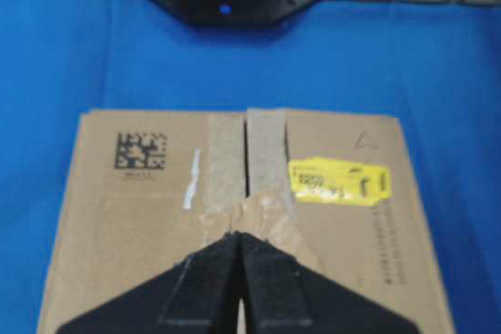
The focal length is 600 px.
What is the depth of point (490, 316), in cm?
42.9
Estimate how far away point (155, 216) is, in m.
0.331
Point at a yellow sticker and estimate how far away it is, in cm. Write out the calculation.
Location: (319, 179)
Endpoints: (290, 178), (390, 185)
Span in pixels = sqrt((390 - 290)^2 + (185 - 178)^2) = 100 px
True span ≈ 6.1 cm
Depth = focal length * true span / span in pixels = 600 * 6.1 / 100 = 36.6 cm
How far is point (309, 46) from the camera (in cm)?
61.0
